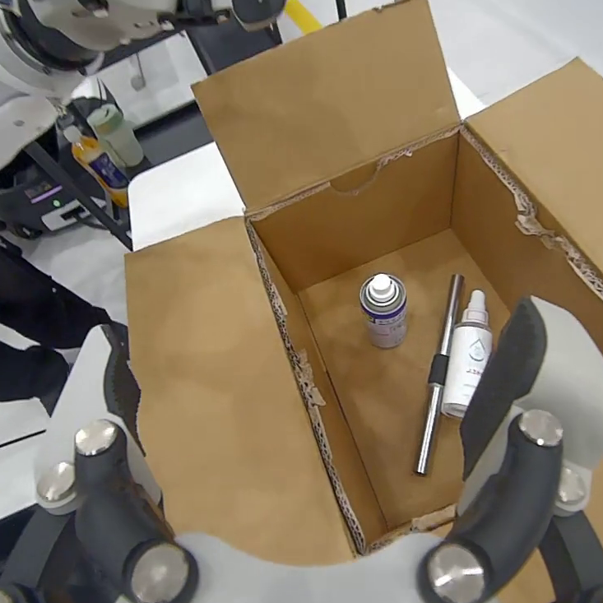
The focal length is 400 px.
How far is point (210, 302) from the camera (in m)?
0.338
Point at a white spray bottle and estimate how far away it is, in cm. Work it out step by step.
Location: (472, 339)
Edges: (459, 417), (481, 290)
Span in the image = sqrt((481 - 459)^2 + (417 - 290)^2) = 129 px
Physical span ≈ 13.6 cm
Depth = focal length * physical span / span in the image = 400 * 13.6 / 129 = 42.2 cm
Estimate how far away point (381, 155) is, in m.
0.394
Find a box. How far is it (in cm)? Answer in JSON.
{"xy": [278, 426], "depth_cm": 28.1}
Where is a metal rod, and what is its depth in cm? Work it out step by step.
Location: (435, 384)
Edges: (420, 475), (455, 274)
Span in the image = sqrt((455 - 420)^2 + (475 - 274)^2) = 204 px
Physical span ≈ 21.6 cm
Depth = focal length * physical span / span in the image = 400 * 21.6 / 204 = 42.4 cm
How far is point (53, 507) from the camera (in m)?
0.076
